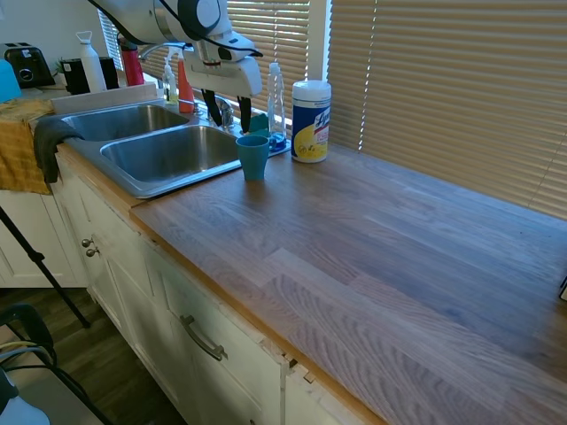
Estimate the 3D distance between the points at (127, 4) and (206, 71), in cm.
20.2
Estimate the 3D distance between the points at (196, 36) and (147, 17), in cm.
8.2
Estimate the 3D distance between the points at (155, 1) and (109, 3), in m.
0.073
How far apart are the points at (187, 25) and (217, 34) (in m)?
0.107
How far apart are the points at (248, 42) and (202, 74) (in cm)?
13.9
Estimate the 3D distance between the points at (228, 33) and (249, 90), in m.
0.113
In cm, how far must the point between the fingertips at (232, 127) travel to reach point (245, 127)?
5.3
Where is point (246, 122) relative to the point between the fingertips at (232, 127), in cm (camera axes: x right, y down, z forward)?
3.9, -0.2, -4.4
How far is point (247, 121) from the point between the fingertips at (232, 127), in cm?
5.9
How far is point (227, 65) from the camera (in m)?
0.692
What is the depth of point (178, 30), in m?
0.578
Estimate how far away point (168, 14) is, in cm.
56.2
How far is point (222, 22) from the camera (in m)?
0.664
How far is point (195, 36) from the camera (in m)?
0.594
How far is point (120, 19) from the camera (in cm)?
59.0
